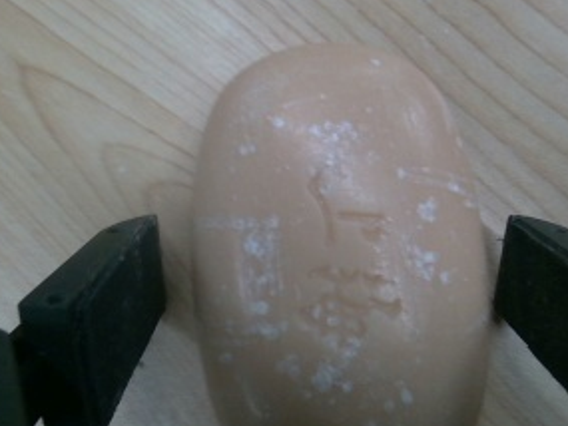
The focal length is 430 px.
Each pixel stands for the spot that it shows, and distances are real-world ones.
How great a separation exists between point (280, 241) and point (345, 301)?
0.045 feet

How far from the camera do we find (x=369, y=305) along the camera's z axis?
65mm

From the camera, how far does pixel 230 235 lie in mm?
70

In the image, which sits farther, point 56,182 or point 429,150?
point 56,182

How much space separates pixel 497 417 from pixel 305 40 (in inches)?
3.99

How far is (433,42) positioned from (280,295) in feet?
0.266

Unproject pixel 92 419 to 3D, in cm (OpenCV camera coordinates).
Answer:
(-2.8, 3.0, 6.4)

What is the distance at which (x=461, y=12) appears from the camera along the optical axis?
4.36 inches

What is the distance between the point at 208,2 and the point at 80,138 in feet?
0.157

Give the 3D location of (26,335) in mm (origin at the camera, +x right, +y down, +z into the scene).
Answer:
(-36, 17, 61)

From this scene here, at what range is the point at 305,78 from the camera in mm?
76

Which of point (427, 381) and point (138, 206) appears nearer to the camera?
point (427, 381)

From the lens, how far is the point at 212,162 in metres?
0.075

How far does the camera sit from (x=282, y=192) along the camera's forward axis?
0.227 ft

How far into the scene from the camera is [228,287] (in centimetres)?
6.9

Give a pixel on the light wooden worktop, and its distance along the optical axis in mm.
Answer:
(24, 98), 112 mm

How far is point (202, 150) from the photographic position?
0.079m
